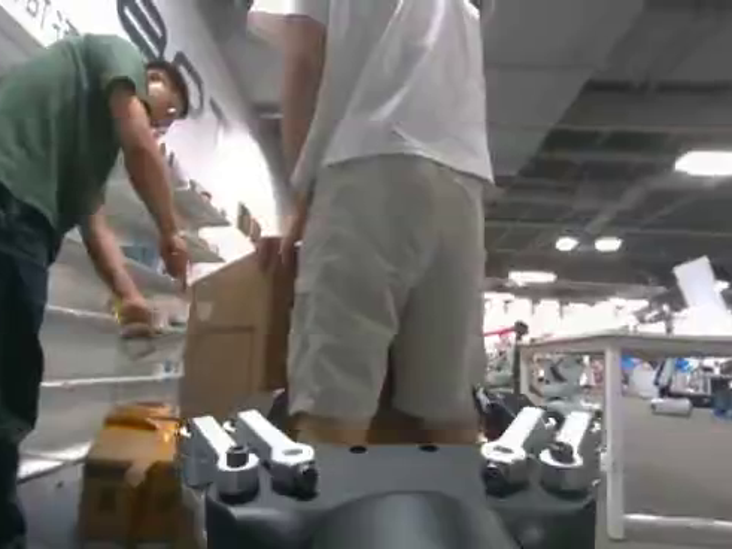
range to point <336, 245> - 678 mm.
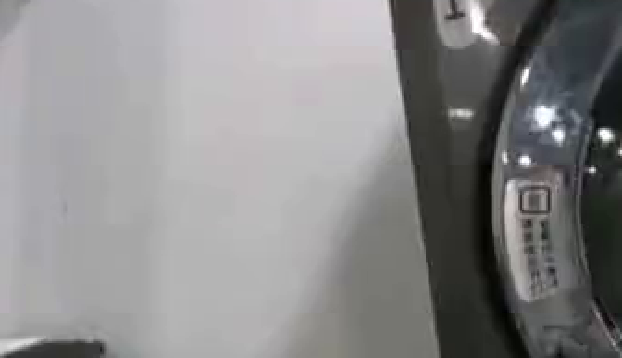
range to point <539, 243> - 487 mm.
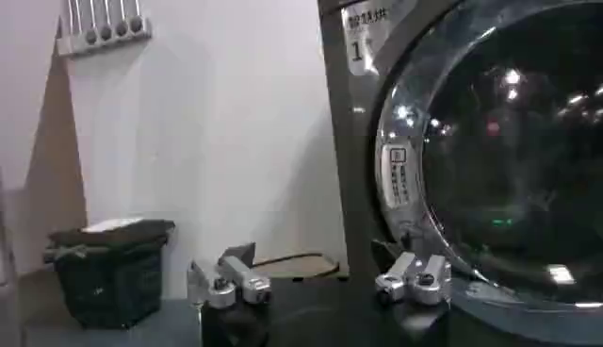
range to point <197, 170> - 1562 mm.
